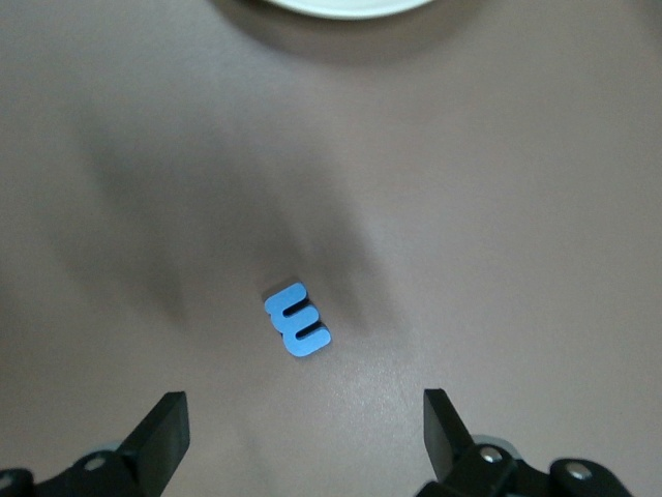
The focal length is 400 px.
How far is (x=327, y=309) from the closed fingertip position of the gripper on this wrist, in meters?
0.065

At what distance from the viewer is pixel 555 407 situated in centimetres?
23.3

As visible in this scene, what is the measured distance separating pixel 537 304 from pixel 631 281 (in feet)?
0.198

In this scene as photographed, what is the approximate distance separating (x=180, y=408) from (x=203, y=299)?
0.082 metres

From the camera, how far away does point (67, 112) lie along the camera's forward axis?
8.30 inches

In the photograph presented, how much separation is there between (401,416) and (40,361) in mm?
198

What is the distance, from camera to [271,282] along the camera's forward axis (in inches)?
8.64

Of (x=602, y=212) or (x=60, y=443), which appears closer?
(x=60, y=443)

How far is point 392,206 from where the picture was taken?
0.737 ft

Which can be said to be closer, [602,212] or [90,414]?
[90,414]

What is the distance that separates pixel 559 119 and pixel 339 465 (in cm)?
23.5

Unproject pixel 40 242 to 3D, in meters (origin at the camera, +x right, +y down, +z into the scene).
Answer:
(-0.155, -0.004, 0.210)

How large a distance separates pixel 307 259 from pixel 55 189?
0.456ft

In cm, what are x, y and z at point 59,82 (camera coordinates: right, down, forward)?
(-14.5, -8.9, 21.0)

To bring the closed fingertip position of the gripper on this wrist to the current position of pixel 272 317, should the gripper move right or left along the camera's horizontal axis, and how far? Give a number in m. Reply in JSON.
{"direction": "left", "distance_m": 0.021}

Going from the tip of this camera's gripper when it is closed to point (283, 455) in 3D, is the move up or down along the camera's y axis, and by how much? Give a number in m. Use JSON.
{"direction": "down", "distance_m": 0.054}

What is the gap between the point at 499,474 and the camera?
9.6cm

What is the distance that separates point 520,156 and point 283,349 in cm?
17.4

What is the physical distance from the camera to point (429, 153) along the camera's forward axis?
0.226 meters

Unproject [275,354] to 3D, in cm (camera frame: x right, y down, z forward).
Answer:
(-3.2, 5.7, 22.0)

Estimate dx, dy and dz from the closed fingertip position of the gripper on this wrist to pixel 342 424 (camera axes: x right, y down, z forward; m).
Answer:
(0.016, 0.037, 0.059)

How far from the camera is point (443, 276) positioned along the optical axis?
227mm

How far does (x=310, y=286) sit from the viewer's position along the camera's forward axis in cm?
22.1

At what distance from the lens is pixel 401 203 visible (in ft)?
0.738
